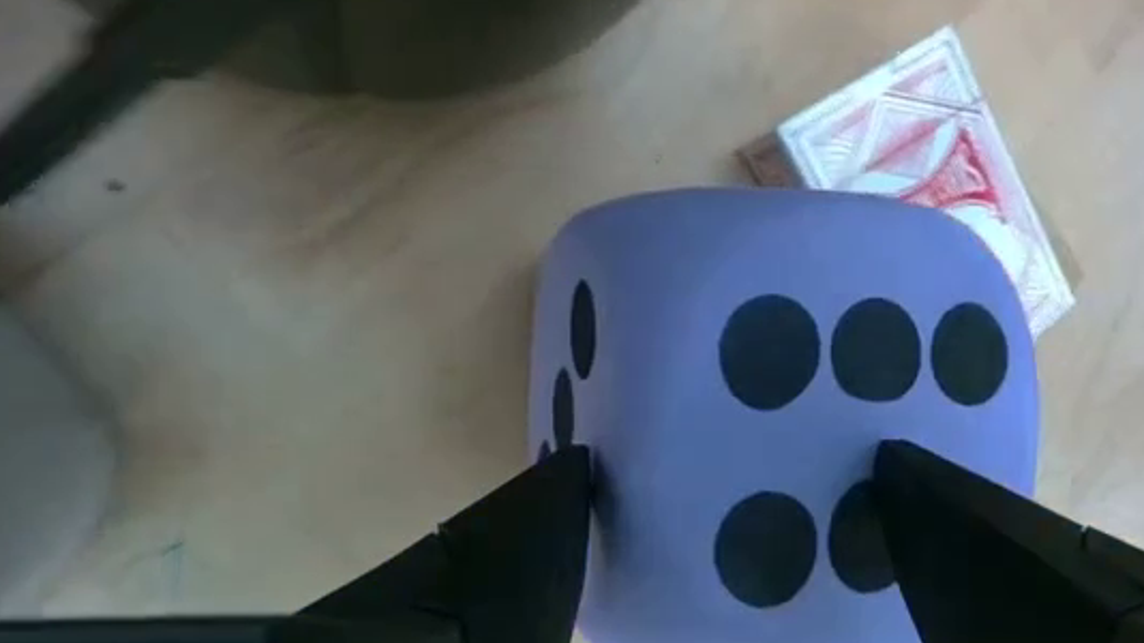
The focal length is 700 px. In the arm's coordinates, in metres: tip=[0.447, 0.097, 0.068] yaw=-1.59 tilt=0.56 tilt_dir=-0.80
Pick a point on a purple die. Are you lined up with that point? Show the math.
Purple die: pixel (780, 326)
Spot straight below the gripper: (729, 464)
Error right in the picture: about 0.002 m
Error up in the picture: about 0.021 m
Picture right, in the arm's axes = (cos(yaw), sin(yaw)) = (cos(-1.59), sin(-1.59)) = (-0.019, -1.000)
Picture up, in the arm's axes = (-sin(yaw), cos(yaw)) = (1.000, -0.019)
Move = error right * picture right + error up * picture up = 0.002 * (-0.019, -1.000) + 0.021 * (1.000, -0.019) = (0.021, -0.002) m
Target = tip + move = (0.447, 0.097) + (0.021, -0.002) = (0.468, 0.095) m
Distance to move = sqrt(0.021^2 + (-0.002)^2) = 0.021 m
Lined up (within 0.02 m)? 0.021 >= 0.02, so no
